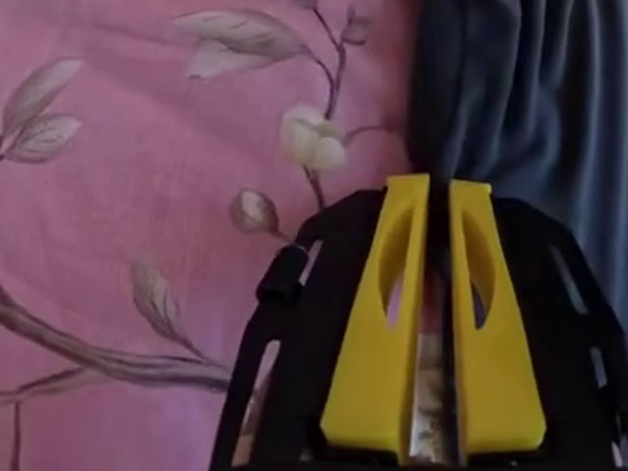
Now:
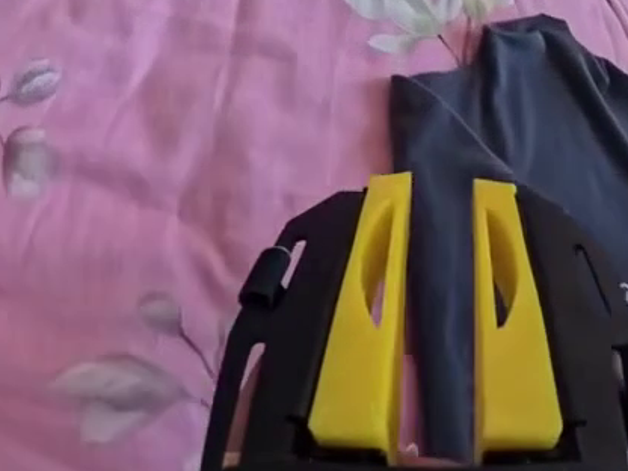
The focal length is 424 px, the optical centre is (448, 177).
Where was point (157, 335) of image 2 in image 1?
[290, 5]
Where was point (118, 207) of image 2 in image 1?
out of view
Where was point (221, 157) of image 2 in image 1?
out of view
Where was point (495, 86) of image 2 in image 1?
out of view
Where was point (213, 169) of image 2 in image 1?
out of view
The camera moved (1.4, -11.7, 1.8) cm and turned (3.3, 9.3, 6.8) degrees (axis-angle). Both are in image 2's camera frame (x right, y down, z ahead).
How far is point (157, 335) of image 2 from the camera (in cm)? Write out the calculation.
In image 1: (290, 5)
Lens distortion: too large to triangulate
Depth ~ 13.9 cm
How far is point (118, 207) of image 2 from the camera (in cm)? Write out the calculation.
In image 1: out of view, so can't triangulate
Depth ~ 14.8 cm
